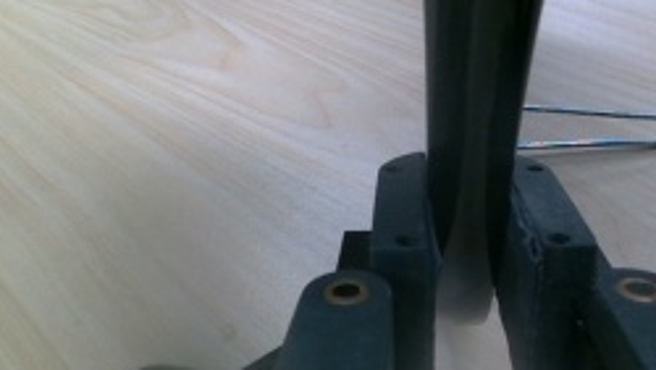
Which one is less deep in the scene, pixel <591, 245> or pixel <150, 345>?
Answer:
Pixel <591, 245>
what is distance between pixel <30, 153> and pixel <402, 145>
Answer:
~19.1cm
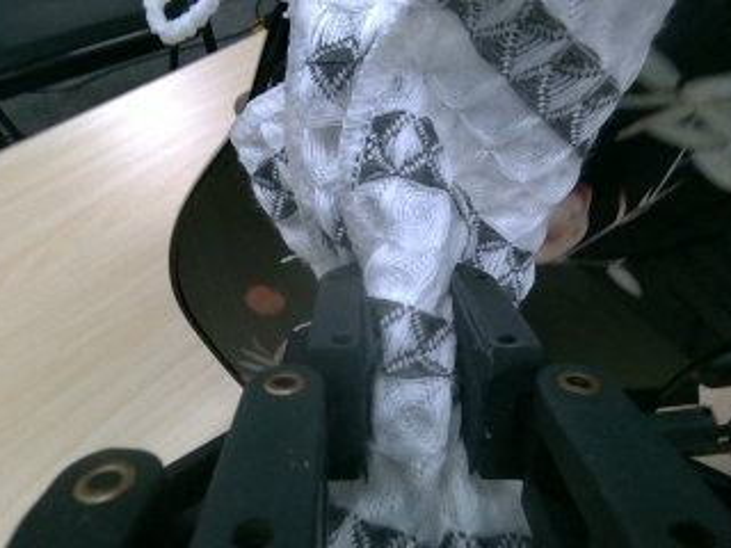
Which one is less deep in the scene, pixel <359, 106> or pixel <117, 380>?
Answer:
Pixel <359, 106>
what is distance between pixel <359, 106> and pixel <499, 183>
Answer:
~3.2cm
